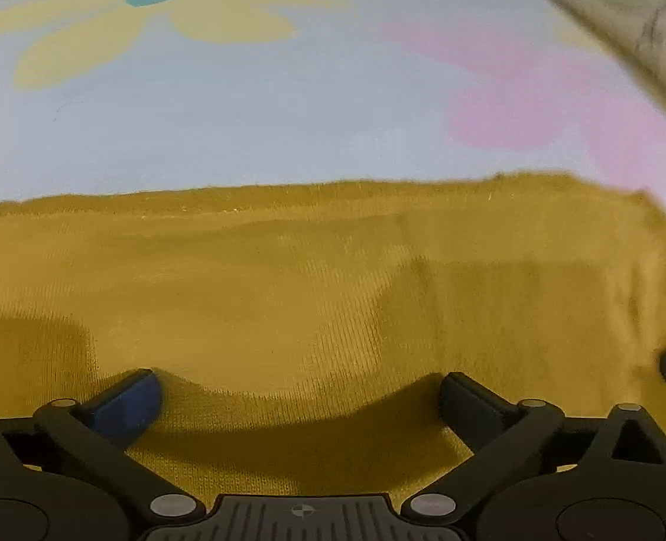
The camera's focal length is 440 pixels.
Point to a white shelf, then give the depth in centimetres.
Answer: I can't tell, because I don't see any white shelf.
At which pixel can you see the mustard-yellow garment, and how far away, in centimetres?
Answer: 306,283, 15.9 cm
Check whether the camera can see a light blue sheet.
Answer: yes
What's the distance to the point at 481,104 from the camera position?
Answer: Maybe 27.0 cm.
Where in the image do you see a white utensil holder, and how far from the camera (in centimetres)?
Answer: I'd need a view that shows the white utensil holder, and this one doesn't.
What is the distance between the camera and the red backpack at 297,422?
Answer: I can't tell, because I don't see any red backpack.
